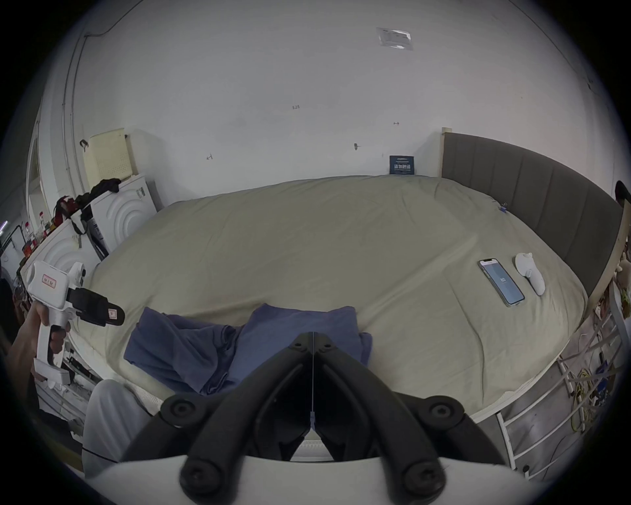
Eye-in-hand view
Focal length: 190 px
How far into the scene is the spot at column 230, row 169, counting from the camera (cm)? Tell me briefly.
It's roughly 110.4 centimetres from the lens.
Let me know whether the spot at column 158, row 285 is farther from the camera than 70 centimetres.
No
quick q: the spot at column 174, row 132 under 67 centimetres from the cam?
No
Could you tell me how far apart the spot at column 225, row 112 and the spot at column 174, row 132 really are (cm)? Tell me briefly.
The distance is about 45.0 centimetres.
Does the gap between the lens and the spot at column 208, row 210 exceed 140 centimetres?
No
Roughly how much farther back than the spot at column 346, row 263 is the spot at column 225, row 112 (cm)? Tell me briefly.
About 48.1 centimetres.
